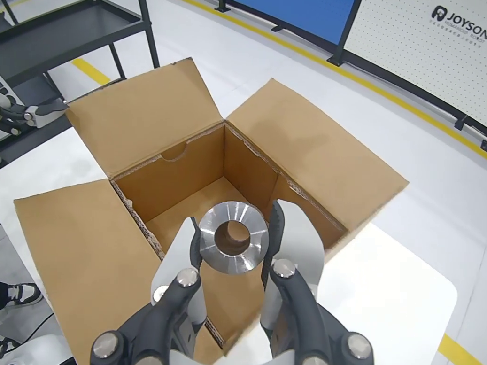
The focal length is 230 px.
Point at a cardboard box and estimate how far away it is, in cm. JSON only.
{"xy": [156, 132], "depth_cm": 37.8}
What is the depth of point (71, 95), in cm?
158.4
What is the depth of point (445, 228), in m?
1.286
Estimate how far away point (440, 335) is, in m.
0.419
